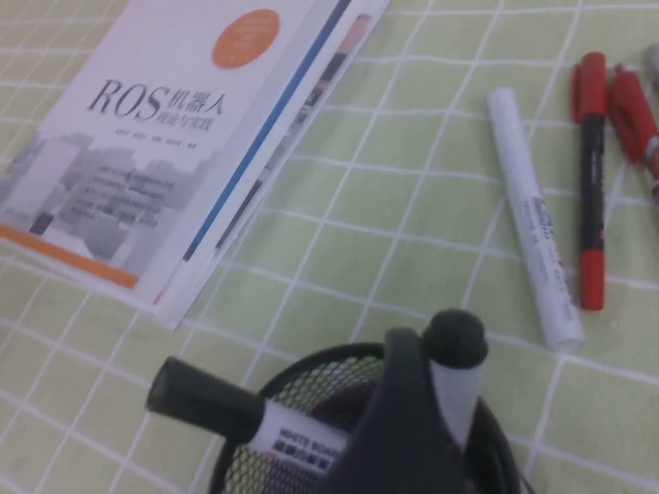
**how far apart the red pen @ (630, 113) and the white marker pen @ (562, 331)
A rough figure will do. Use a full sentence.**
Measured point to point, the red pen @ (630, 113) and the white marker pen @ (562, 331) are 117 millimeters apart.

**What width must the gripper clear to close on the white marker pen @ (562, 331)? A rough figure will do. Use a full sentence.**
For the white marker pen @ (562, 331), the width is 15 millimeters.

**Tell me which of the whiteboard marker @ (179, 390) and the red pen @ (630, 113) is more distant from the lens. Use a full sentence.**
Of the two, the whiteboard marker @ (179, 390) and the red pen @ (630, 113), the farther is the red pen.

